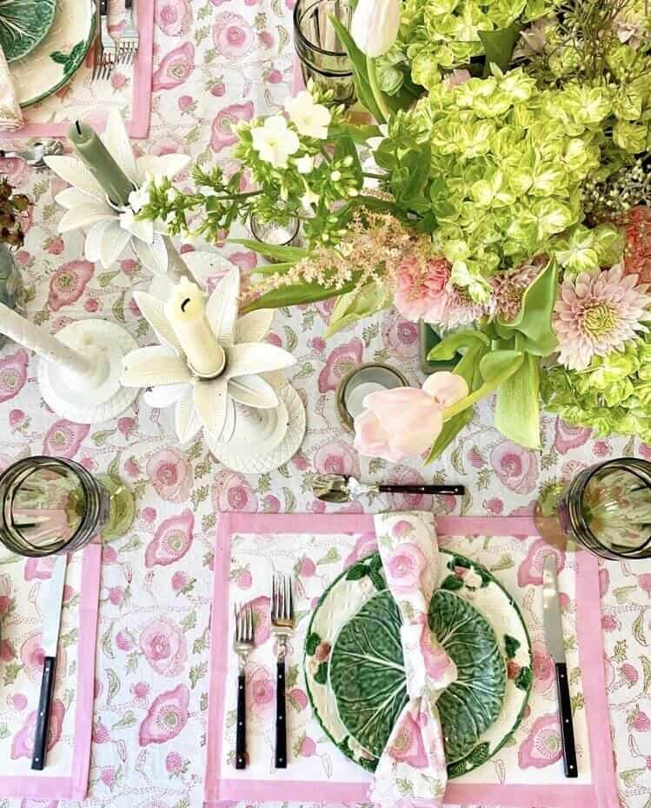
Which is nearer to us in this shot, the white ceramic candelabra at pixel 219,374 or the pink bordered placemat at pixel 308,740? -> the white ceramic candelabra
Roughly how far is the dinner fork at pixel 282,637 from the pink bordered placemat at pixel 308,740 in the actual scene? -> 11.0 cm
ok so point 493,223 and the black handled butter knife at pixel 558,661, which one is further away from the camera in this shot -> the black handled butter knife at pixel 558,661
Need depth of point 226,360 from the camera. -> 106.5 cm
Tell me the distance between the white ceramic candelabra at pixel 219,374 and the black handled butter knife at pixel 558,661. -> 48.2 cm
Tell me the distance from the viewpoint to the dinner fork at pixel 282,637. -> 124.3 cm
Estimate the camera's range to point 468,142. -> 89.7 cm
